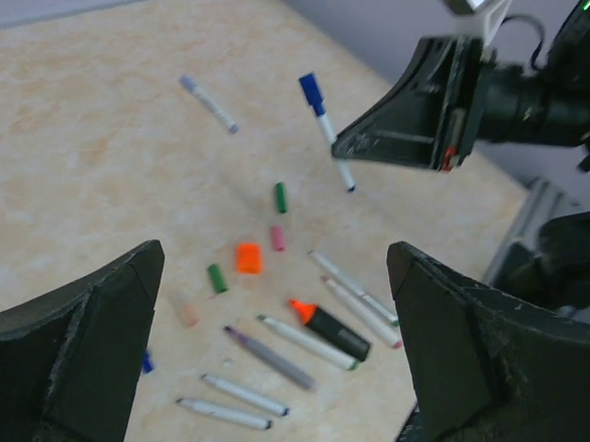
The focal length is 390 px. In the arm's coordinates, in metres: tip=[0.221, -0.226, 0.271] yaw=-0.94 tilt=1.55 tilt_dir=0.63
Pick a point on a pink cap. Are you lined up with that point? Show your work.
Pink cap: at (276, 231)
Where the gripper would land if lowered straight down: (208, 400)
Offset right in the image ≈ 0.060 m
Offset up in the image ≈ 0.189 m
Image right, in the arm's axes = (cos(yaw), sin(yaw)) = (cos(-0.94), sin(-0.94)) = (0.590, -0.808)
Image up, in the arm's axes = (-sin(yaw), cos(yaw)) = (0.808, 0.590)
Move = offset right * image right + offset up * image up = 0.060 * (0.590, -0.808) + 0.189 * (0.808, 0.590) = (0.188, 0.063) m
Goal = tip + move = (0.221, -0.226) + (0.188, 0.063) = (0.409, -0.163) m
Length of the move = sqrt(0.188^2 + 0.063^2) = 0.198 m
Lined up (within 0.02 m)? 0.198 >= 0.02, so no
